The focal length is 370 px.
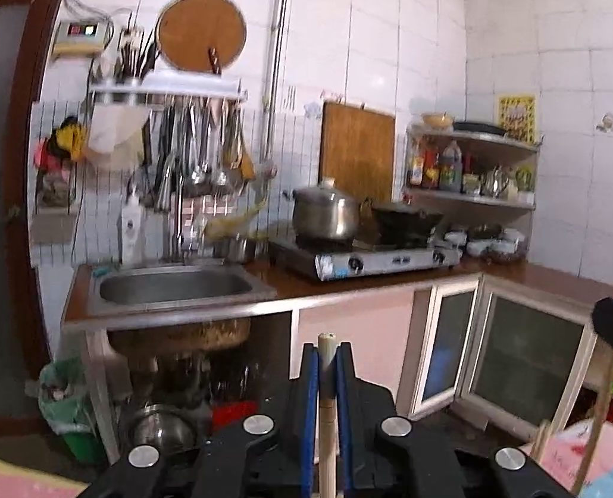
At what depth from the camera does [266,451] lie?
0.073 metres

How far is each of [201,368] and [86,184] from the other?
79.5 cm

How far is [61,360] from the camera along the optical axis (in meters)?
1.187

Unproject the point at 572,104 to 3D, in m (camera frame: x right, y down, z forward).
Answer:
(1.395, -0.794, 1.469)

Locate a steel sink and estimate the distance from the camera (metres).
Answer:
(175,288), 1.023 metres

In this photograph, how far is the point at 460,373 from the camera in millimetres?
1538

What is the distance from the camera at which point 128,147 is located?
1096mm

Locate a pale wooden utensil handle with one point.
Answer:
(328,487)

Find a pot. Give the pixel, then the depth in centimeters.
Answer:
(327,213), 123.0 centimeters

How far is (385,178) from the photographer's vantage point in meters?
1.805

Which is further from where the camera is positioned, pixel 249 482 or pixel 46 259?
pixel 46 259

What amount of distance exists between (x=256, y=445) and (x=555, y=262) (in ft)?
6.754

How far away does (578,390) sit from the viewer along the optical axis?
1.051 metres

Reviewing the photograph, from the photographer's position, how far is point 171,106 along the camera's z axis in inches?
46.96

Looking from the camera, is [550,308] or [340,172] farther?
[340,172]

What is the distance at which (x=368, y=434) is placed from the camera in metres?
0.078

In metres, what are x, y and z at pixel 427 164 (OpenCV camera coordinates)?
(0.645, -0.459, 1.869)

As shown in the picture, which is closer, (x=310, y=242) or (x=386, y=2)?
(x=310, y=242)

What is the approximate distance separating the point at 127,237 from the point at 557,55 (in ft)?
7.522

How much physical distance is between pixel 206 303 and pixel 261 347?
34.8 cm
